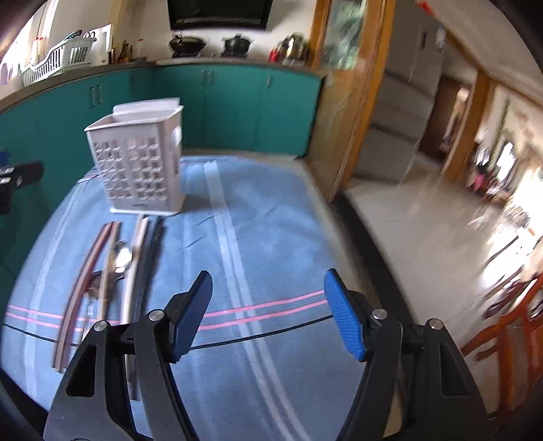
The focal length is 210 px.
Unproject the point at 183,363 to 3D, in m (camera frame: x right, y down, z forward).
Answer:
(-0.086, 0.144, 0.161)

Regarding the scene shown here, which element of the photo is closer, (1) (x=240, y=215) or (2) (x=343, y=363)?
(2) (x=343, y=363)

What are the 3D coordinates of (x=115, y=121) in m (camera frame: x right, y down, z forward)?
(-0.252, -0.163, 0.248)

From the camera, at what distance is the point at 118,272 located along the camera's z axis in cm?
21.4

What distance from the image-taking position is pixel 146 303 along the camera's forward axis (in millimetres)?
202

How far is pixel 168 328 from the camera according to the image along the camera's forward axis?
67mm

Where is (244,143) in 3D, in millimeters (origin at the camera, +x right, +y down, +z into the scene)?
(-197, -616, 1597)

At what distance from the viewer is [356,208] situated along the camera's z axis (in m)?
1.348

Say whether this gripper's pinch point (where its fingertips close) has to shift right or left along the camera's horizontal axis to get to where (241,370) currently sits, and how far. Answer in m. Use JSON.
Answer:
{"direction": "left", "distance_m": 0.029}

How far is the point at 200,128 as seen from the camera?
1.454 meters

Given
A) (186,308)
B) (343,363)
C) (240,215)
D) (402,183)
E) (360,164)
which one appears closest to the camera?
(186,308)

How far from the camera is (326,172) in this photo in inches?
51.68

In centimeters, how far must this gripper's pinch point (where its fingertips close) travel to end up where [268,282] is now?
13.4

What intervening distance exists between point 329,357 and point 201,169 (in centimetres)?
40.3

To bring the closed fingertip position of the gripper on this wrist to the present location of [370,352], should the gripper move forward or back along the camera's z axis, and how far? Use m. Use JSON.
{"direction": "back", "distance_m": 0.074}

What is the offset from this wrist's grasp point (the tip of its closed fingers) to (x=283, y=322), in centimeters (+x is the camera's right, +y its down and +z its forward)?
(1.5, 7.9, 8.8)

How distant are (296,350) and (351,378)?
0.073 meters

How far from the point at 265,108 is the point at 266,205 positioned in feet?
4.362

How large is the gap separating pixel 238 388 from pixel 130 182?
12.04 inches

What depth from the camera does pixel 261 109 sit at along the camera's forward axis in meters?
1.422

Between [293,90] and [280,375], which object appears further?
[293,90]

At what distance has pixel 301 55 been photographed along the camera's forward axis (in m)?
1.415

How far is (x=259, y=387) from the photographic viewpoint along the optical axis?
15.6cm

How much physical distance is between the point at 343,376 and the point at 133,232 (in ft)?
1.132

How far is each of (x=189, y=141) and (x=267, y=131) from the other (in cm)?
63.0

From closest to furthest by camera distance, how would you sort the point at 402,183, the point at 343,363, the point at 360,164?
1. the point at 343,363
2. the point at 360,164
3. the point at 402,183

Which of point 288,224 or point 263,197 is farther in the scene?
point 263,197
